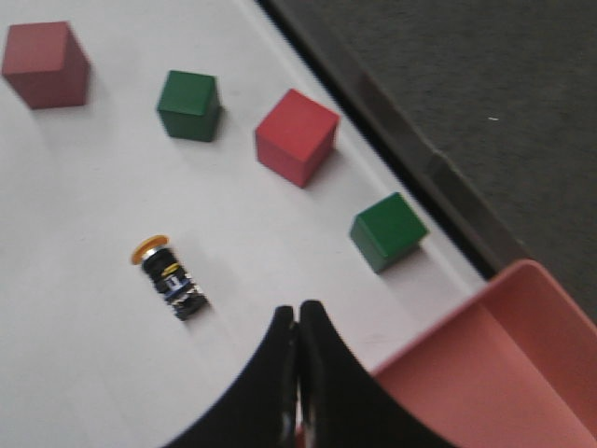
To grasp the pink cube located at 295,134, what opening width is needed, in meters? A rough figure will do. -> 0.07 meters
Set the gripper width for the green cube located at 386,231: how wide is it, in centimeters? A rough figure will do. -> 6 centimeters
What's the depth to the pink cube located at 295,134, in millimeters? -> 428 millimeters
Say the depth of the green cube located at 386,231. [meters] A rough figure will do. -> 0.41 meters
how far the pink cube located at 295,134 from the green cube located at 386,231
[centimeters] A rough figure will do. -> 12 centimeters
